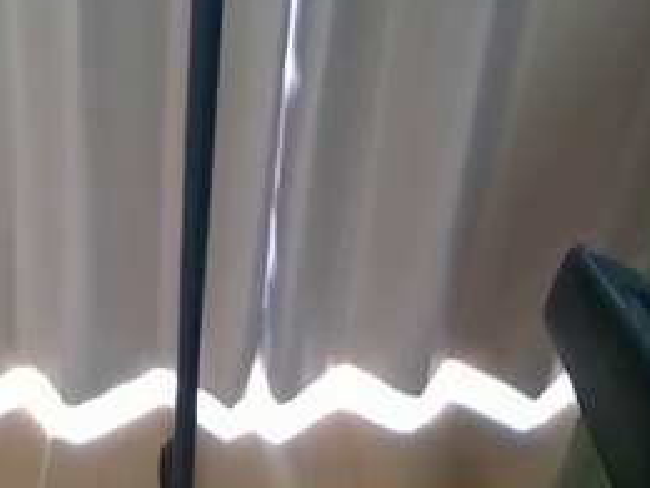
Point (x=323, y=406) is how far from the camera? Use cm. Number only. Answer: 110.4
Point (x=293, y=8) and point (x=378, y=454): which one is nearer to the camera? Answer: point (x=293, y=8)
does point (x=443, y=351) sit further than 80 cm away from the lens Answer: Yep
Is the camera closer to point (x=493, y=474) than to point (x=348, y=91)? Answer: Nope
